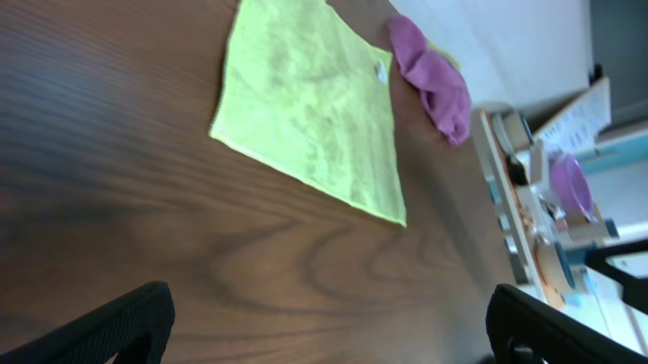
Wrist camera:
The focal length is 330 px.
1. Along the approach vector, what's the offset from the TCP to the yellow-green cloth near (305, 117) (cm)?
Still 26.1 centimetres.
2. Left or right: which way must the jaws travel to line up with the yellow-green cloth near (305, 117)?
Easy: left.
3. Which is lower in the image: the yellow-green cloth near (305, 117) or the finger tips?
The finger tips are lower in the image.
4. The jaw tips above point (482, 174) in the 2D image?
No.
